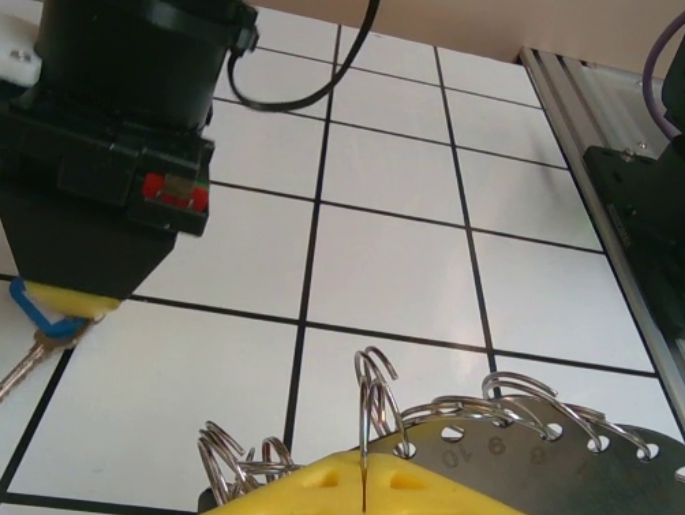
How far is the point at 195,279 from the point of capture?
0.280m

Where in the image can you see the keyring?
(606, 480)

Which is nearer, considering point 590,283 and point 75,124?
point 75,124

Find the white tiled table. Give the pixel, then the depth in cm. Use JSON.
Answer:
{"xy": [388, 172], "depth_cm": 38.3}

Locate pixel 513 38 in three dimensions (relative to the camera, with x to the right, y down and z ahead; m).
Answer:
(0.193, -0.246, 0.613)

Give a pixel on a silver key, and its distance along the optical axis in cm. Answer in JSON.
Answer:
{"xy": [18, 374], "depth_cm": 22.5}

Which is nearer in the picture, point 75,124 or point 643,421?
point 75,124

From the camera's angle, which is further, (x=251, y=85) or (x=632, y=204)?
(x=251, y=85)

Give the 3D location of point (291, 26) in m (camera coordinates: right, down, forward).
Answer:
(-0.049, -0.221, 0.530)

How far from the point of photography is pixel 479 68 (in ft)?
1.793

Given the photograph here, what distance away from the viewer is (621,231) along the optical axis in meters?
0.379

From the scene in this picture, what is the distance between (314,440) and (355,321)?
0.233 ft

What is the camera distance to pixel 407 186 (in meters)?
0.375

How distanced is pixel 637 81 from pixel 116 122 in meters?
0.618

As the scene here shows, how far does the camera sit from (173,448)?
0.214 meters

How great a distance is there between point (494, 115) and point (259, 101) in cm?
20.6

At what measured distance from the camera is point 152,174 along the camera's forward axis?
0.167 metres

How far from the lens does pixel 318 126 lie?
1.342 ft

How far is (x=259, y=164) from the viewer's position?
36.1cm

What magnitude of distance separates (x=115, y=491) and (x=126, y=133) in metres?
0.130
